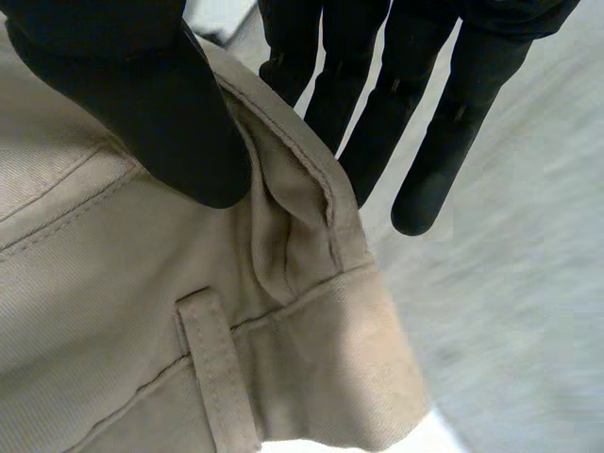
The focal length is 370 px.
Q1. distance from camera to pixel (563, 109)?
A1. 50.1cm.

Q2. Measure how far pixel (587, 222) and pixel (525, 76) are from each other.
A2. 22.1cm.

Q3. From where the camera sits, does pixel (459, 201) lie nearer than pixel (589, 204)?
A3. No.

